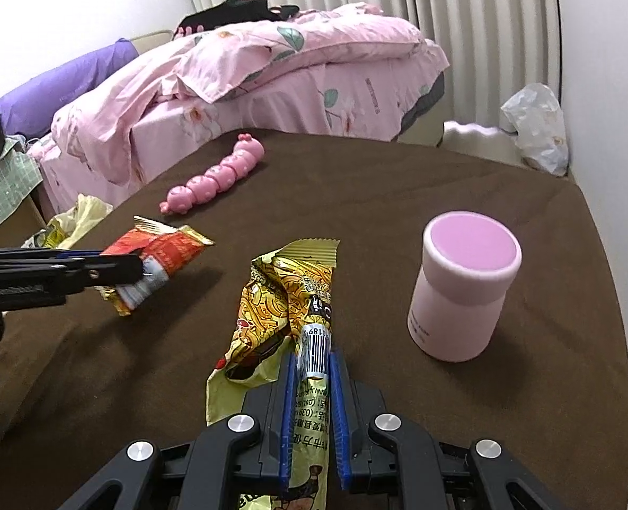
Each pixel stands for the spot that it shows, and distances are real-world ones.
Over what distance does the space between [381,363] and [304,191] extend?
0.195 metres

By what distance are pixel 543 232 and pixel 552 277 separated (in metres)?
0.058

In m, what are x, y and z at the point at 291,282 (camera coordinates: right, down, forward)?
(-0.010, 0.011, 0.137)

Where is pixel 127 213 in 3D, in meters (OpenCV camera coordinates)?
(-0.222, -0.053, 0.345)

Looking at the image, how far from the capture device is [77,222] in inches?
13.55

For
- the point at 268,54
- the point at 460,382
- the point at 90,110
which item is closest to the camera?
the point at 460,382

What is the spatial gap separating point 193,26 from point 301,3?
1649 mm

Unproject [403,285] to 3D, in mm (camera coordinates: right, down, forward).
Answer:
(59, 20, 211)

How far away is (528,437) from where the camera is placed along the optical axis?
12.0cm

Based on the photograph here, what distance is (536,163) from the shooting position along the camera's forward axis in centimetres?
128.2

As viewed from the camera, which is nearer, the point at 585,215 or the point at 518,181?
the point at 585,215

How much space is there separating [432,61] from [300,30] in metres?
0.959

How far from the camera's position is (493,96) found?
1.631 m

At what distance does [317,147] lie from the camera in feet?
1.315

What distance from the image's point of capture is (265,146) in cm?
42.9

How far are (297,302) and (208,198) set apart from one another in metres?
0.228

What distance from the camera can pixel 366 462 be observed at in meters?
0.066

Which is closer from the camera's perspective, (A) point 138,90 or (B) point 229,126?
(B) point 229,126

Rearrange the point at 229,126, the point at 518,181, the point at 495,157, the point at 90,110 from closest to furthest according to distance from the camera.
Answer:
the point at 518,181
the point at 229,126
the point at 90,110
the point at 495,157

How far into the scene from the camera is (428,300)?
0.149 metres

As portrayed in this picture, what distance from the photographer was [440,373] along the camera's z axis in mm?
158

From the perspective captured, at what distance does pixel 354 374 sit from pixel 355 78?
63.9cm
